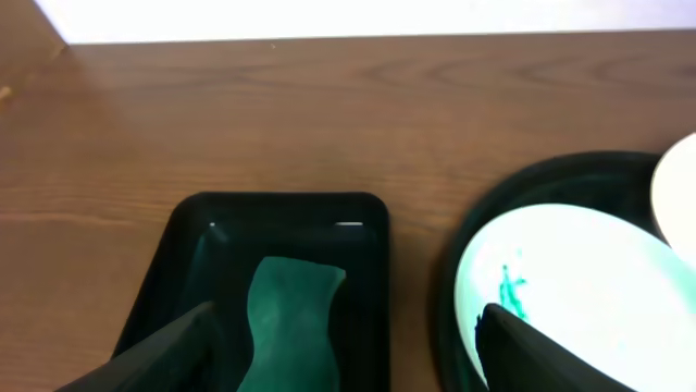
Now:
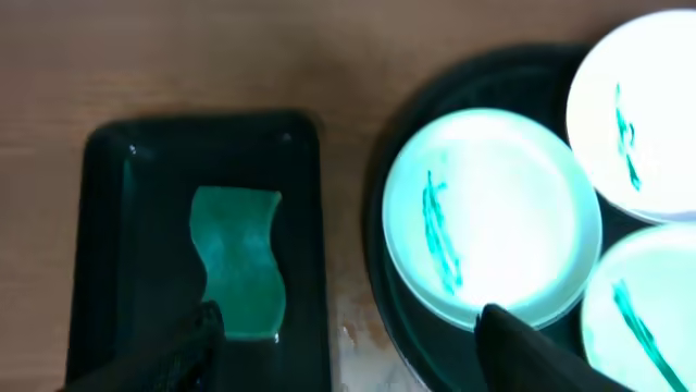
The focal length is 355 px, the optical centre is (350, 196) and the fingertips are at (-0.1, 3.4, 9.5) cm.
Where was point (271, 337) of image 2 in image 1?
out of view
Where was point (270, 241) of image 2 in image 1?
[328, 321]
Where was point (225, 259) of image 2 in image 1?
[278, 334]
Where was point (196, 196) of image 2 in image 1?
[260, 266]
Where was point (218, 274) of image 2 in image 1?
[267, 350]
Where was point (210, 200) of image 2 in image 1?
[273, 270]
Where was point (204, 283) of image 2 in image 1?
[251, 359]
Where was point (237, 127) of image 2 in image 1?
[310, 207]
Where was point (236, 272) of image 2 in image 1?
[287, 349]
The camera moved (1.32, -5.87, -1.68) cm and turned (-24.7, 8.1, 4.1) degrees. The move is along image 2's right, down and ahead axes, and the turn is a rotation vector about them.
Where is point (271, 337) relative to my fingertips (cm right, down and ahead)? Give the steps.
Same point in image 1: out of view, so can't triangulate
Depth by eye ≈ 26.7 cm
Right of the camera = (x - centre x) × depth / focal length = (271 - 350) × 26.7 / 355 = -5.9 cm
Down from the camera = (y - centre y) × depth / focal length = (337 - 196) × 26.7 / 355 = 10.6 cm
Offset = (right, down, depth) - fingertips = (-5.9, 10.6, 26.7) - (-0.1, 3.4, 9.5) = (-5.8, 7.2, 17.2) cm
Between the fingers? no
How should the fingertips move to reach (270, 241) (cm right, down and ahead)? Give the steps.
Same point in image 1: (328, 321)
Lens distortion: small
Without the rotation = (328, 321) rotated by (24.7, -8.1, -4.1) degrees = (282, 167)
Disparity in y = 167 - 241 = -74 px
Pixels from centre = 167 - 196 = -29 px
Depth = (focal length × move down - pixels from centre × move ahead) / disparity = (355 × (-5.87) - (-29) × (-1.68)) / (-74) = (-2083.85 - 48.72) / (-74) = -2132.57 / (-74) = 28.8 cm
Right of the camera = (x - centre x) × depth / focal length = (270 - 350) × 28.8 / 355 = -6.5 cm
Down from the camera = (y - centre y) × depth / focal length = (241 - 196) × 28.8 / 355 = 3.7 cm
Offset = (right, down, depth) - fingertips = (-6.5, 3.7, 28.8) - (-0.1, 3.4, 9.5) = (-6.4, 0.3, 19.3) cm
Between the fingers? no
